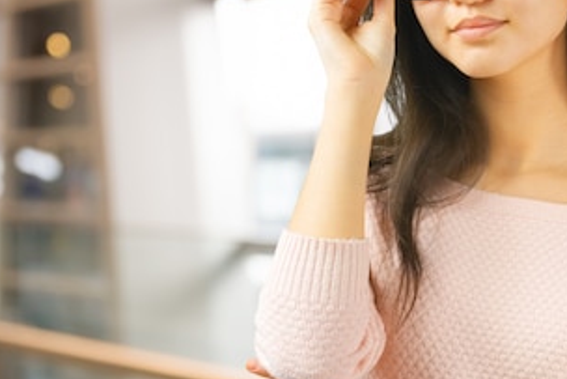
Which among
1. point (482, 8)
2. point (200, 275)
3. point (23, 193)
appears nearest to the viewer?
point (482, 8)

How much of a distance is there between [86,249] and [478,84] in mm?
3317

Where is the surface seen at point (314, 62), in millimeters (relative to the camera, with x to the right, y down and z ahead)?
(110, -456, 3382)

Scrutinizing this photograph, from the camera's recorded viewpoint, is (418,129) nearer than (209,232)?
Yes

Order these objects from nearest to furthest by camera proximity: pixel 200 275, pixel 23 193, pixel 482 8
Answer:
pixel 482 8 → pixel 200 275 → pixel 23 193

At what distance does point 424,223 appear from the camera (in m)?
0.86

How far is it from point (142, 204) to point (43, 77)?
0.84 m

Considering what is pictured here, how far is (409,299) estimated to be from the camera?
0.84m

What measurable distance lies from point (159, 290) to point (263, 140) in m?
0.76

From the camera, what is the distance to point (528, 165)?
0.87 meters

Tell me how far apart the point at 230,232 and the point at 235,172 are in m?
0.28

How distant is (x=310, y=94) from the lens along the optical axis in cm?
350

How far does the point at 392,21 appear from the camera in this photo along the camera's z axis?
0.83 m

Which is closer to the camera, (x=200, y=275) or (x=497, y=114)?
(x=497, y=114)

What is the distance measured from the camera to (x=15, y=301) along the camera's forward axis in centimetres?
439

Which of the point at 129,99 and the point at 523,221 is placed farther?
the point at 129,99

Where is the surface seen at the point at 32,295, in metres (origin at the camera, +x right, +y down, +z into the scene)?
(-1.17, 0.50, 4.31)

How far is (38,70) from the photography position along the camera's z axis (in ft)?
13.6

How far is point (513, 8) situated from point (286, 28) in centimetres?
266

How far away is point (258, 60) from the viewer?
3.56 m

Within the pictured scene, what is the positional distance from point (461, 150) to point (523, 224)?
92 mm

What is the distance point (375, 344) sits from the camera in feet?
2.67

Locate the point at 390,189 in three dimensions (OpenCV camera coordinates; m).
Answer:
(0.10, 0.00, 0.87)
